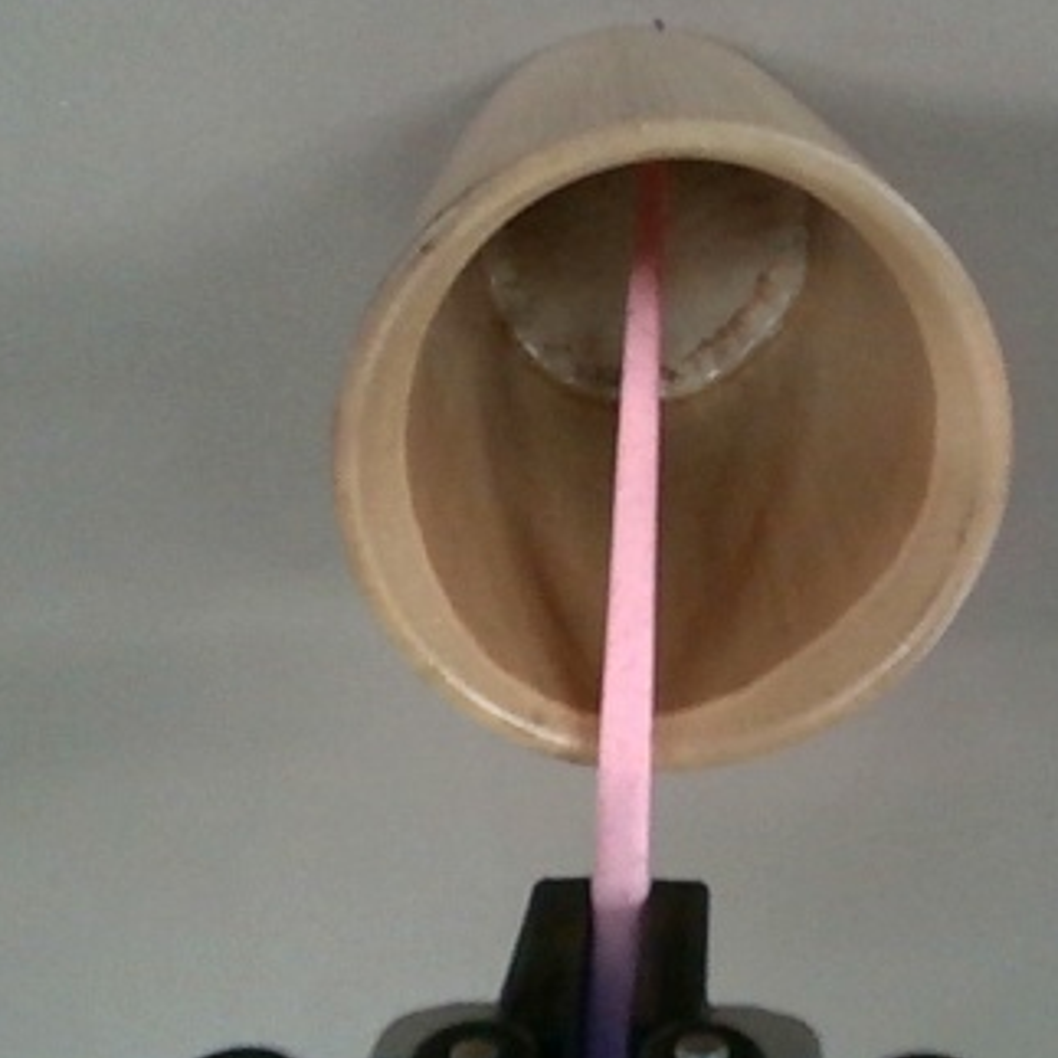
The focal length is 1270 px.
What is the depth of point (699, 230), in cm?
25.0
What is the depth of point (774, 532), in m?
0.20
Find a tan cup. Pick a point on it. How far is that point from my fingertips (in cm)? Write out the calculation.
Where the fingertips would meet: at (625, 958), depth ~ 16.4 cm
Tan cup: at (836, 384), depth ~ 21.1 cm
Forward = object depth - fingertip depth = 21.1 - 16.4 = 4.7 cm
Right of the fingertips ~ 3.2 cm
Down from the fingertips ~ -7.8 cm
Straight-line distance = sqrt(forward**2 + right**2 + down**2) = sqrt(4.7**2 + 3.2**2 + (-7.8)**2) = 9.7 cm
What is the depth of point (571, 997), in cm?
13.2
